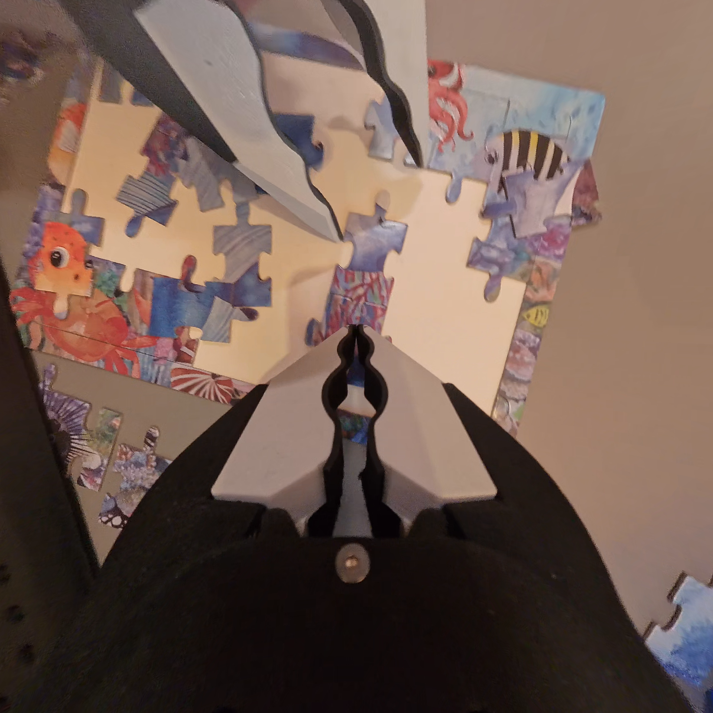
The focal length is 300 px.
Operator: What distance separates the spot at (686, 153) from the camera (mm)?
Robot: 160 millimetres
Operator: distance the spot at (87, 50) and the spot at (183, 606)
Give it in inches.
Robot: 11.4 inches
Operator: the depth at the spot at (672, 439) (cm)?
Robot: 15.8 centimetres
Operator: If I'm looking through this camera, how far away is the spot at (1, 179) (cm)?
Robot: 18.1 centimetres
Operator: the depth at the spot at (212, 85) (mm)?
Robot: 97 millimetres
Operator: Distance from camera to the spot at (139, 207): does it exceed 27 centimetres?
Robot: No
